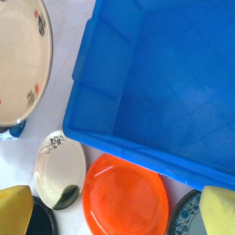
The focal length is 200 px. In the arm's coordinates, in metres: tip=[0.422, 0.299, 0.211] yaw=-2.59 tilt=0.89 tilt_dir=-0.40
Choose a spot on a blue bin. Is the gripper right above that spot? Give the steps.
Blue bin: pixel (197, 77)
Going straight down, the gripper lands at: (182, 183)
Offset right in the image ≈ 0.001 m
Offset up in the image ≈ 0.131 m
Image right, in the arm's axes = (cos(yaw), sin(yaw)) = (cos(-2.59), sin(-2.59)) = (-0.852, -0.524)
Image up, in the arm's axes = (-sin(yaw), cos(yaw)) = (0.524, -0.852)
Move = offset right × image right + offset up × image up = 0.001 × (-0.852, -0.524) + 0.131 × (0.524, -0.852) = (0.068, -0.112) m
New position = tip + move = (0.422, 0.299) + (0.068, -0.112) = (0.490, 0.187) m
Distance to move = √(0.068² + (-0.112)²) = 0.131 m
Lined up (within 0.02 m)? 0.131 ≥ 0.02, so no
